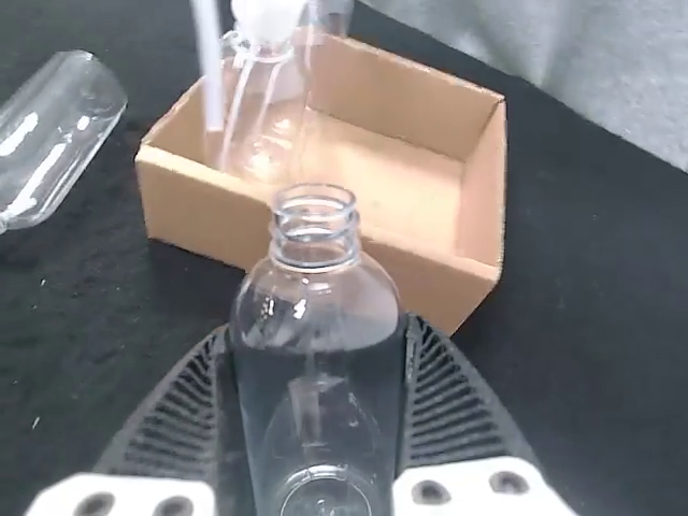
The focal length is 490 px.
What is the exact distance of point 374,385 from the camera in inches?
4.28

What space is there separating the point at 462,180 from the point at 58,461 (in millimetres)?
249

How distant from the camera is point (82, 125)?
23.0cm

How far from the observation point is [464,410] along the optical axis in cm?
9.3

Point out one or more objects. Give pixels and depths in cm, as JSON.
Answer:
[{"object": "open bottle", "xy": [314, 324], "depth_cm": 10.4}]

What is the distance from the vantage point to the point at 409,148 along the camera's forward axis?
31.5cm

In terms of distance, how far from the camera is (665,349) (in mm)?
259

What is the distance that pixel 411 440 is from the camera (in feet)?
0.288

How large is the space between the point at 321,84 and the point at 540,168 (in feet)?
0.523

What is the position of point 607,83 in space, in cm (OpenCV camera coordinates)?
(22.0, -13.8, 39.9)

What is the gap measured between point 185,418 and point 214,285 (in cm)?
13.2

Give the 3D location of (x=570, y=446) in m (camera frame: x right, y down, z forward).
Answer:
(0.101, 0.084, 0.213)

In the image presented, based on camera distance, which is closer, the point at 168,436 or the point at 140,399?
the point at 168,436

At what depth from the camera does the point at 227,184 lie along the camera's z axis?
0.199 m

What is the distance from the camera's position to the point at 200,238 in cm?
22.4

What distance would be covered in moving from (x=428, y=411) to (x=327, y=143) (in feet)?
0.753

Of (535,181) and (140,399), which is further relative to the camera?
(535,181)

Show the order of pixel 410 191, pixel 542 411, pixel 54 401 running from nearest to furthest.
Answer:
pixel 54 401
pixel 542 411
pixel 410 191
